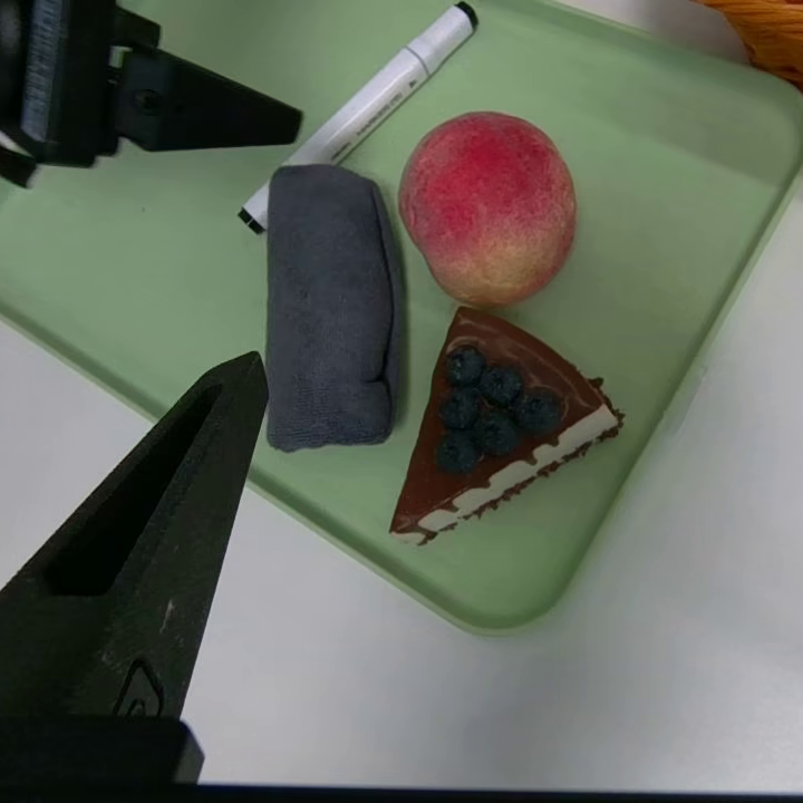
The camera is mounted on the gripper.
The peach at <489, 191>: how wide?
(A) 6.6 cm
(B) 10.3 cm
(A)
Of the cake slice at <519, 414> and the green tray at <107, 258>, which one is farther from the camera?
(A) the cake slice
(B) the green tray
(B)
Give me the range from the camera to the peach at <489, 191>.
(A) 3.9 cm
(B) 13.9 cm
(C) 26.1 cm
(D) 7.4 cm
(C)
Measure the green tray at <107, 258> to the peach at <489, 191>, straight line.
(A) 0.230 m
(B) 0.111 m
(A)
